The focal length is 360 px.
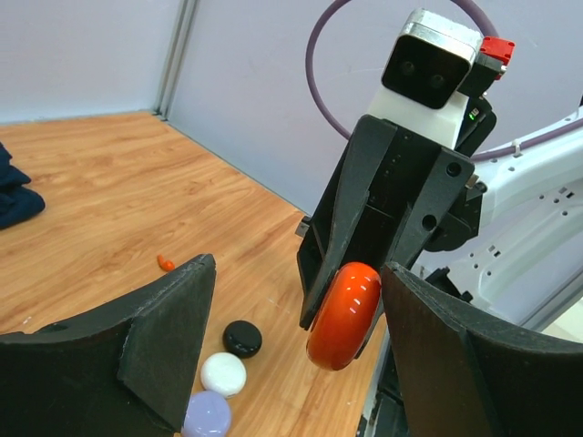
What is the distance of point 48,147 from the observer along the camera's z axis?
58.6cm

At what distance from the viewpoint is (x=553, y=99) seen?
62.7cm

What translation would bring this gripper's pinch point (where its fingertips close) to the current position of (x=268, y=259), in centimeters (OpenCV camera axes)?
(-4.8, 4.4, 45.3)

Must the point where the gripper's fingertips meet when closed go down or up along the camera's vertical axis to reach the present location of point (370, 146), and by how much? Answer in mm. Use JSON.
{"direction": "up", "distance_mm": 61}

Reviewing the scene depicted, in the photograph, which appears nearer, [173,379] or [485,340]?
[485,340]

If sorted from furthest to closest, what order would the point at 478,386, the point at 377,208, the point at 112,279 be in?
the point at 112,279
the point at 377,208
the point at 478,386

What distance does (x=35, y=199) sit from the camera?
0.454 m

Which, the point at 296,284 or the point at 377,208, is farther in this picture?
the point at 296,284

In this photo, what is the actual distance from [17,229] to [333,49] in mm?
638

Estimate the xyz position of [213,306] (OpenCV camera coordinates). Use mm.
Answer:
(-111, 112, 471)

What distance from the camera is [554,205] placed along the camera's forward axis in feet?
1.384

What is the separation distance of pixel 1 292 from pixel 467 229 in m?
0.466

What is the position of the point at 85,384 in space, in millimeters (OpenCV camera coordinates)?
(-38, 29, 62)

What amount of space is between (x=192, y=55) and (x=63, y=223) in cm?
57.1

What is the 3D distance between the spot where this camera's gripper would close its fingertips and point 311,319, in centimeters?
3.8

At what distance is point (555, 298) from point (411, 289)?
0.801 metres

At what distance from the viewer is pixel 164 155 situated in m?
0.731

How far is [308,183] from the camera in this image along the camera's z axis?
2.842 feet

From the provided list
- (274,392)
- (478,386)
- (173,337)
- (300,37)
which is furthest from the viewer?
(300,37)

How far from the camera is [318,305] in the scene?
0.173 meters

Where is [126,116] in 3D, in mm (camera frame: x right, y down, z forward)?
(-385, -238, 796)

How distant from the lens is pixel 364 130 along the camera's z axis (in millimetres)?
202

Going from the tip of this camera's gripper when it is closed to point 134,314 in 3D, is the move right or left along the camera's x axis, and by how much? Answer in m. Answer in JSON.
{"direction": "left", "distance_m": 0.038}

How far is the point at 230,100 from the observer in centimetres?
86.9

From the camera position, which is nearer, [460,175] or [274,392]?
[460,175]

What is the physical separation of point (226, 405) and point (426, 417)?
30.7 cm

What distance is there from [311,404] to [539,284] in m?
0.596
